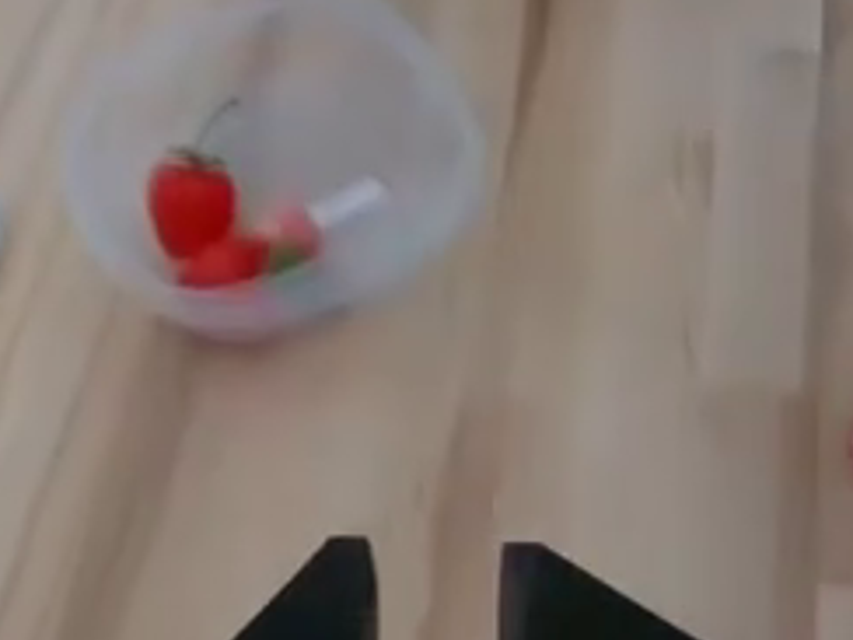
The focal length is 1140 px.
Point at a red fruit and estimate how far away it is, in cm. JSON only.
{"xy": [190, 187], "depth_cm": 48.7}
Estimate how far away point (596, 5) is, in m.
0.565
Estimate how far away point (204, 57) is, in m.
0.576
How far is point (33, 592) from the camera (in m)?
0.445
